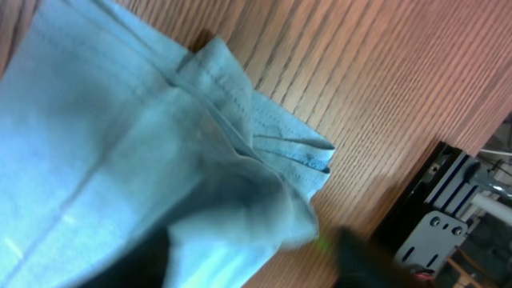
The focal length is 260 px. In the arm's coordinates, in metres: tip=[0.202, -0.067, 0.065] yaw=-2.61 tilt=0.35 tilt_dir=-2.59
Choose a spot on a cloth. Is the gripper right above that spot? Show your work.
Cloth: pixel (148, 145)
Going straight down, the gripper lands at: (213, 155)
Offset right in the picture ≈ -0.035 m
Offset up in the picture ≈ 0.011 m
Picture right, in the arm's axes = (cos(yaw), sin(yaw)) = (cos(-2.61), sin(-2.61)) = (-0.862, -0.507)
Picture up, in the arm's axes = (-sin(yaw), cos(yaw)) = (0.507, -0.862)
Move = offset right × picture right + offset up × picture up = -0.035 × (-0.862, -0.507) + 0.011 × (0.507, -0.862) = (0.036, 0.008) m
New position = tip + move = (0.202, -0.067) + (0.036, 0.008) = (0.238, -0.059) m
Length of the move = √(0.036² + 0.008²) = 0.037 m
Lined up (within 0.02 m)? 0.037 ≥ 0.02, so no
